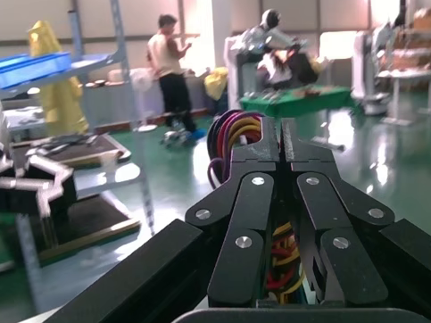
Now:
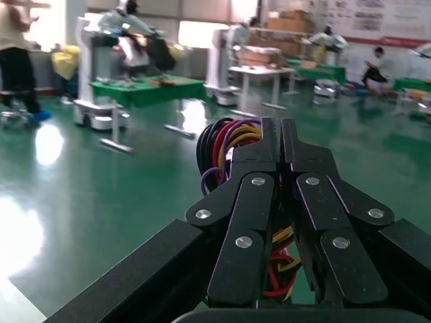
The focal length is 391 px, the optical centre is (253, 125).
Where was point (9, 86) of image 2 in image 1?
[170, 108]
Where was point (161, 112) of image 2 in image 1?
[308, 125]
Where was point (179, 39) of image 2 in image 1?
[320, 52]
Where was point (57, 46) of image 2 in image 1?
[208, 70]
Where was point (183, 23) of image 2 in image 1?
[323, 35]
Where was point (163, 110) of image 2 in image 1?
[310, 122]
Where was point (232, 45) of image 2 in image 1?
[376, 49]
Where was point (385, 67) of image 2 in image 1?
out of view
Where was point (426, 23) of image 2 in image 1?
out of view
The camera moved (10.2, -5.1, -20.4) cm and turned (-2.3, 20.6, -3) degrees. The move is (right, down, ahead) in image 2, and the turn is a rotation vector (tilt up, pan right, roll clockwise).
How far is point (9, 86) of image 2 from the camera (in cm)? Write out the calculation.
In image 1: (170, 108)
Lens distortion: small
Without the rotation = (170, 108) rotated by (2.3, -20.6, 3) degrees = (4, 79)
Shift in y = 79 - 86 = -7 px, too small to triangulate
Estimated depth: about 494.5 cm
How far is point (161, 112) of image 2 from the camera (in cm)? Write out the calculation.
In image 1: (308, 125)
Lens distortion: small
Without the rotation = (308, 125) rotated by (2.3, -20.6, 3) degrees = (166, 108)
Shift in x = 166 - 161 = 5 px, too small to triangulate
Estimated depth: about 601.2 cm
